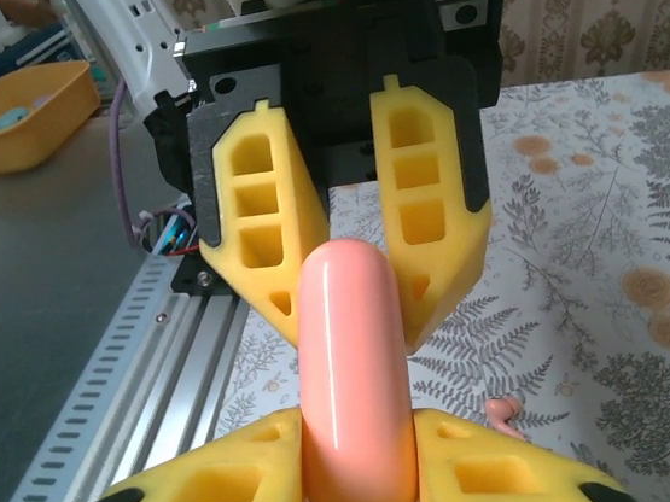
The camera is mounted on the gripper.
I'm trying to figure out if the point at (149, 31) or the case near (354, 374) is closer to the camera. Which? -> The case near (354, 374).
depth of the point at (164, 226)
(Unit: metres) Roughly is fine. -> Approx. 0.53 m.
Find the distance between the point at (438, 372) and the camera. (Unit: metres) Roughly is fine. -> Approx. 0.33 m.
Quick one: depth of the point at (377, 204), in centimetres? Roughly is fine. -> Approx. 48 cm.
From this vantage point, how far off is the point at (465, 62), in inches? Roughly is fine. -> Approx. 5 in.
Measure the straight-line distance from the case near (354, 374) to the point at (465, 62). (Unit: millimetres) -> Approx. 81 mm.
